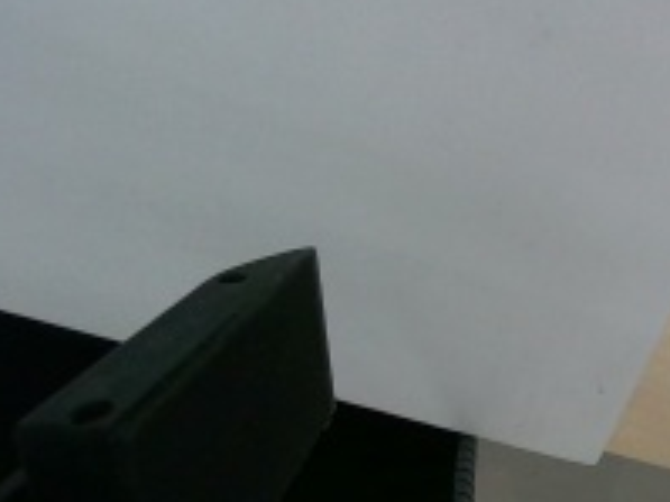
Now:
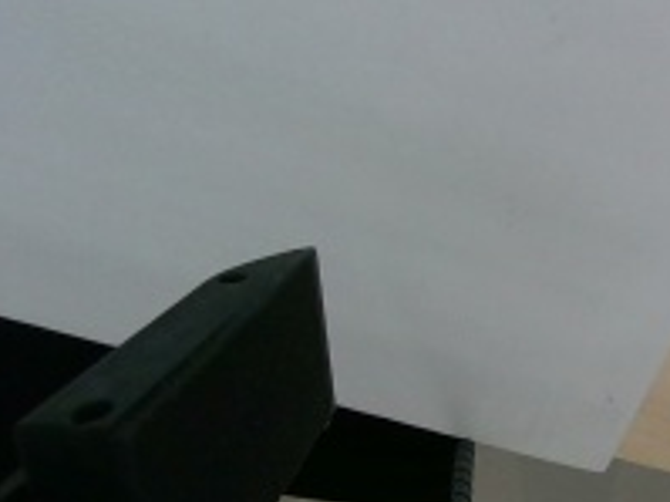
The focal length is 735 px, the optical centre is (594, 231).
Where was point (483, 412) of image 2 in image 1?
[477, 406]
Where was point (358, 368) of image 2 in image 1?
[352, 360]
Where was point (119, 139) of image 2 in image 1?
[120, 134]
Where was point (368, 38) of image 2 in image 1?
[362, 34]
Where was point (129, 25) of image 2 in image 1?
[131, 22]
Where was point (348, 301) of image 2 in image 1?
[342, 293]
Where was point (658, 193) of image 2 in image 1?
[643, 184]
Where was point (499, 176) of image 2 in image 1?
[489, 168]
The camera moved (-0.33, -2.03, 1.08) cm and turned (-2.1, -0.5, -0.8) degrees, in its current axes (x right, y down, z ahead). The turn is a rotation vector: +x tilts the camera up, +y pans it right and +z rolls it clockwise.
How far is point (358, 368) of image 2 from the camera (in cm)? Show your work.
In image 1: (352, 360)
Lens distortion: small
With the camera's turn undone = (352, 360) rotated by (2.1, 0.5, 0.8) degrees = (359, 329)
Shift in y = 329 - 368 = -39 px
Pixels from centre = 329 - 231 = 98 px
Depth = (focal length * move down - pixels from centre * move ahead) / shift = (735 * (-2.03) - 98 * 1.08) / (-39) = (-1492.05 - 105.84) / (-39) = -1597.89 / (-39) = 41.0 cm
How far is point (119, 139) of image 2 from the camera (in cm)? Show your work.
In image 1: (120, 134)
Lens distortion: small
With the camera's turn undone = (120, 134) rotated by (2.1, 0.5, 0.8) degrees = (128, 100)
Shift in y = 100 - 139 = -39 px
Pixels from centre = 100 - 231 = -131 px
Depth = (focal length * move down - pixels from centre * move ahead) / shift = (735 * (-2.03) - (-131) * 1.08) / (-39) = (-1492.05 - (-141.48)) / (-39) = -1350.57 / (-39) = 34.6 cm
